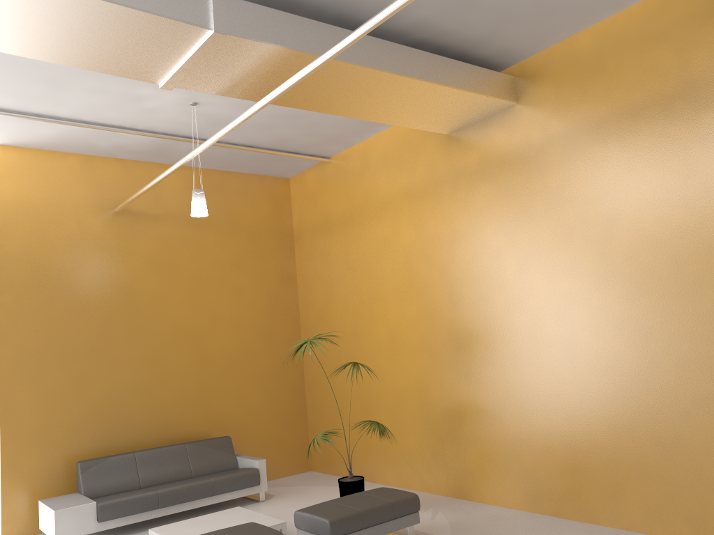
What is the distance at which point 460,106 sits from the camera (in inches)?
245

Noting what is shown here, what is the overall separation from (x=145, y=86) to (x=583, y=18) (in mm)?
4177

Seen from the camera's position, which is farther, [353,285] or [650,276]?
[353,285]

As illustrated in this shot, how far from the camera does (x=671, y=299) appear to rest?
508cm

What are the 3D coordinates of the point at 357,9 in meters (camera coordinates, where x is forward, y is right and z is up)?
(5.05, 0.00, 2.11)

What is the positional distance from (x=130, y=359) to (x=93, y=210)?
1.95 metres

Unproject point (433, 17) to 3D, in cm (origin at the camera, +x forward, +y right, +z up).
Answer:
(527, 65, 214)

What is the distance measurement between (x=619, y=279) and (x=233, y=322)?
532 cm

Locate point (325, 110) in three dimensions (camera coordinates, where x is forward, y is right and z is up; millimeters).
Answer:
(5941, -298, 1511)

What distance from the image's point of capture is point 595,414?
5602 mm

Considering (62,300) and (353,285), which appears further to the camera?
(353,285)

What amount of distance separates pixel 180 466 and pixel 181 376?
1.20 metres

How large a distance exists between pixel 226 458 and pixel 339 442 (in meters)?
1.60

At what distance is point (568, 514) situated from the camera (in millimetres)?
5804

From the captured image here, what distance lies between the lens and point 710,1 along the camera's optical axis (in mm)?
4860

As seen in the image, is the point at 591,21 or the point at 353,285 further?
the point at 353,285

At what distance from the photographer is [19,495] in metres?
6.88

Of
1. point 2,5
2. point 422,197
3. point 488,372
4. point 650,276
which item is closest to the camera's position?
point 2,5

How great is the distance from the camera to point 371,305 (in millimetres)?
8123

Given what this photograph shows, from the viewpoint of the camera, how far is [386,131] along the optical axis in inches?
312

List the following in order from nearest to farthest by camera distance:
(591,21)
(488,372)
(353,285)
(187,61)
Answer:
(187,61) < (591,21) < (488,372) < (353,285)

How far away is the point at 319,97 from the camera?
18.4 ft

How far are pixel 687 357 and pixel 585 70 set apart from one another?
8.89ft
